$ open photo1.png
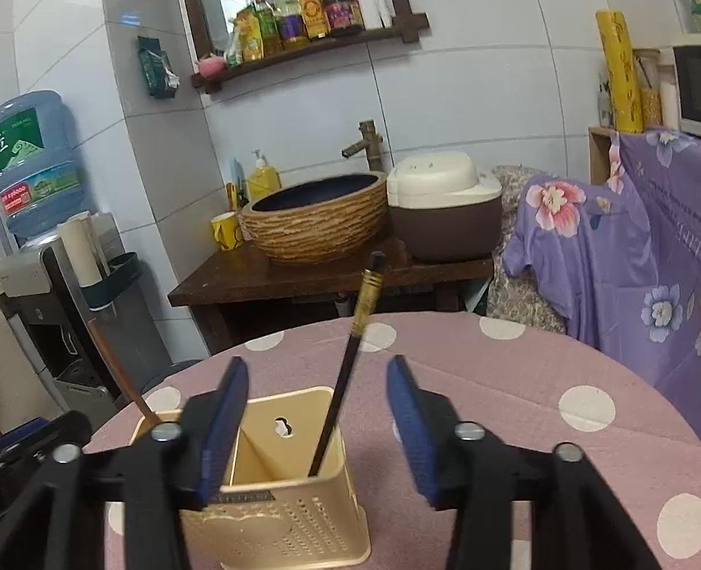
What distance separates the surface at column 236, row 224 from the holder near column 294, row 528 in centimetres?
100.9
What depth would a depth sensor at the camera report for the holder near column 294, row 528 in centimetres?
18.3
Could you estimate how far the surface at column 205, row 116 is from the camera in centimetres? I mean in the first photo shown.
105.4
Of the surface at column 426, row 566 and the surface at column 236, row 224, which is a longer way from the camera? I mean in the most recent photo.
surface at column 236, row 224
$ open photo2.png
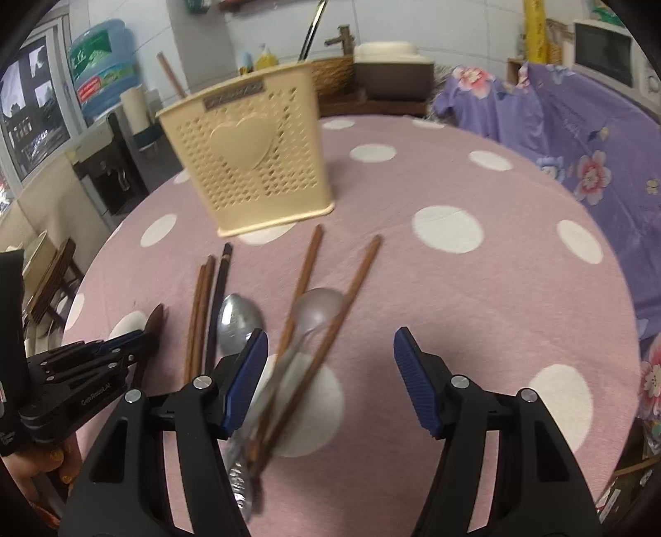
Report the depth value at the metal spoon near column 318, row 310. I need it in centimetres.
18.4
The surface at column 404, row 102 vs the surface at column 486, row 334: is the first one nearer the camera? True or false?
false
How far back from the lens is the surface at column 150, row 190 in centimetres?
74.7
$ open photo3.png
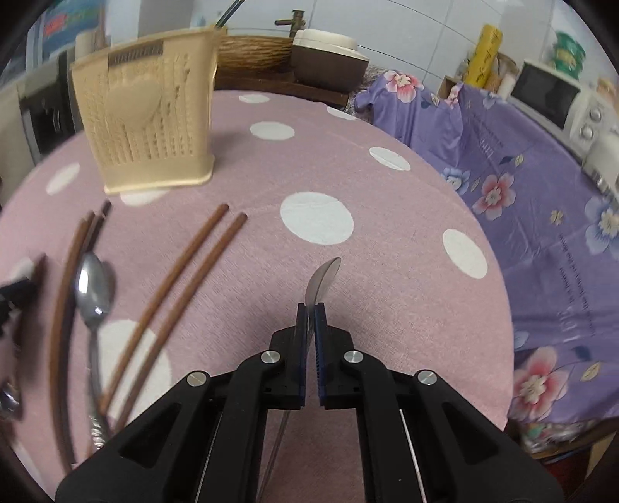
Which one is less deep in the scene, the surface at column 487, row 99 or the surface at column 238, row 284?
surface at column 238, row 284
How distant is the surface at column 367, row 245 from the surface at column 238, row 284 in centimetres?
11.6
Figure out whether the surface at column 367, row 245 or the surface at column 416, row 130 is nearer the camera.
surface at column 367, row 245
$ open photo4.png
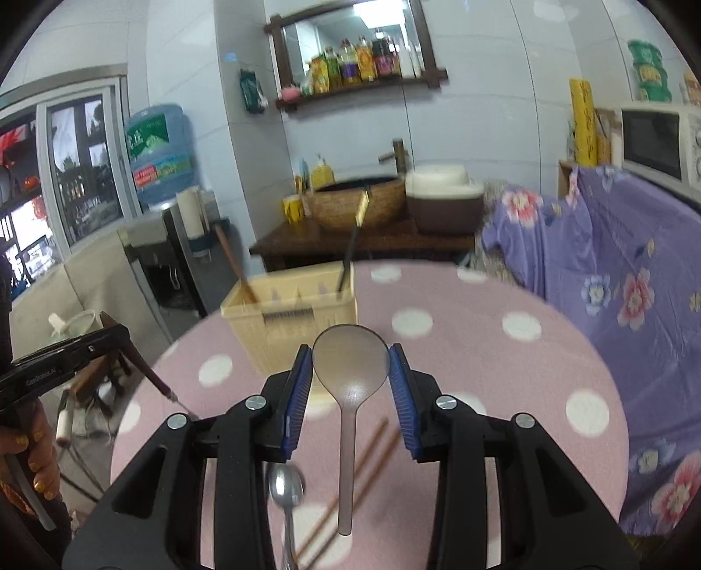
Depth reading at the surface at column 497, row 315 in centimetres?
40.6
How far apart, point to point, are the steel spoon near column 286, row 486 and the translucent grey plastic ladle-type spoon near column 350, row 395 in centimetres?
19.3
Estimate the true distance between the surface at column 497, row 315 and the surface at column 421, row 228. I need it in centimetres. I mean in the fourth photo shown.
43.0
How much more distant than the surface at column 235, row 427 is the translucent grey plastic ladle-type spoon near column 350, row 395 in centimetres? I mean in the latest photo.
4.8
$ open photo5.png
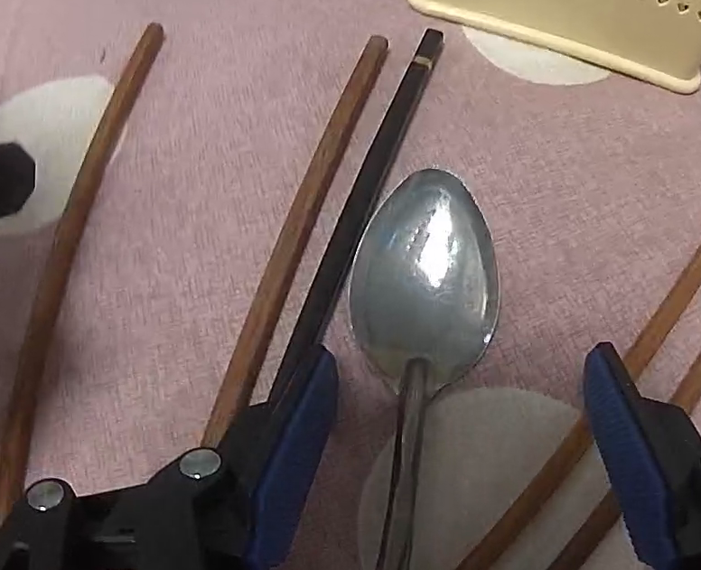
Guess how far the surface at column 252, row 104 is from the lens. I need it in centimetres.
17.9
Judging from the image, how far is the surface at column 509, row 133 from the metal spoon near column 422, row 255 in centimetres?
7.2
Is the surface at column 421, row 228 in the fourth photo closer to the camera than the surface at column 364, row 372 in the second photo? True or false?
false
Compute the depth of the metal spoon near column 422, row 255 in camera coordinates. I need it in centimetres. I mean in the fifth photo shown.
13.1
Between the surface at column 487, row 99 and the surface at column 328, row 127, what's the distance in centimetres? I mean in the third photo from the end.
72.3
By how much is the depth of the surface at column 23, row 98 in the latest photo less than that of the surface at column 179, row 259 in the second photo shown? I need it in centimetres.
7.4
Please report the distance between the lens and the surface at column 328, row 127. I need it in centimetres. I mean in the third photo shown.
37.4
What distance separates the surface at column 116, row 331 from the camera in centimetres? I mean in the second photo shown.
19.5
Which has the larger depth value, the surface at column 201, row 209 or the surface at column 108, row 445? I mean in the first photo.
surface at column 201, row 209
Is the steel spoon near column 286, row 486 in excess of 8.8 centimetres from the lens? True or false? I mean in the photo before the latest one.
true
